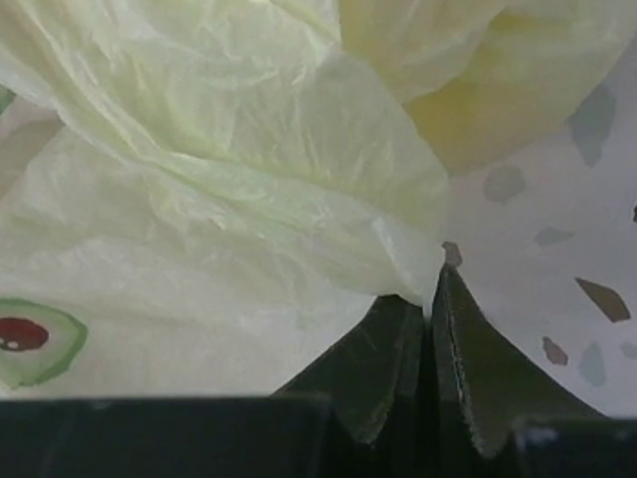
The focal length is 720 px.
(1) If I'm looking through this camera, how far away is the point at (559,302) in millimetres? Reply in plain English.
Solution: Around 209 mm.
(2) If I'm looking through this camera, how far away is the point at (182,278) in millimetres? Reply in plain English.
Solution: Around 208 mm.
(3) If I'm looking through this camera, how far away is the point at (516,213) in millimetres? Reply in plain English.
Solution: Around 209 mm.
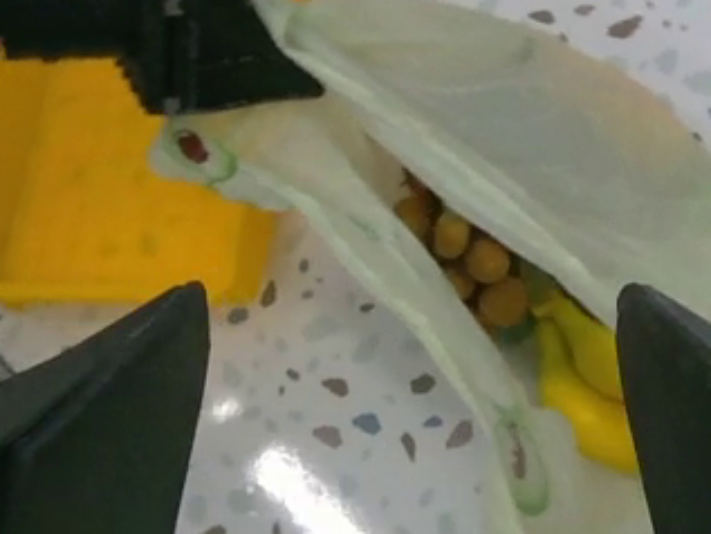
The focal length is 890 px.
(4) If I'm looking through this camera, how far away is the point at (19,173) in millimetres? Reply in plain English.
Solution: Around 706 mm.
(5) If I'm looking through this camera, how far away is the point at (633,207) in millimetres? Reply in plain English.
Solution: Around 457 mm.
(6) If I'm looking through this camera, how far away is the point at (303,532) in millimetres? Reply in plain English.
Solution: Around 553 mm.
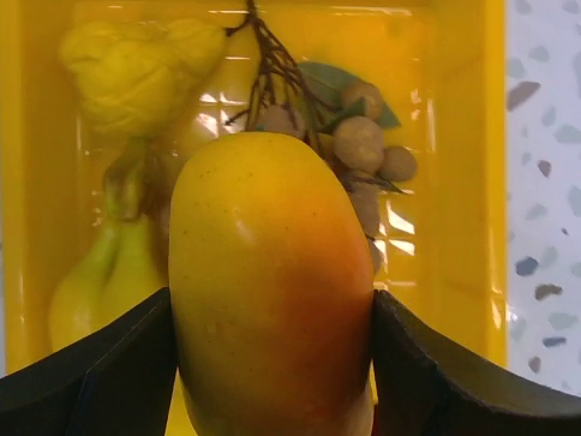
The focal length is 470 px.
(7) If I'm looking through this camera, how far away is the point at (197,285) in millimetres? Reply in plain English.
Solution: Around 115 mm.
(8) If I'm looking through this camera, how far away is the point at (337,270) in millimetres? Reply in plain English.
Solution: Around 117 mm.
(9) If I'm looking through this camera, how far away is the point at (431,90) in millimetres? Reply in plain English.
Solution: Around 286 mm.
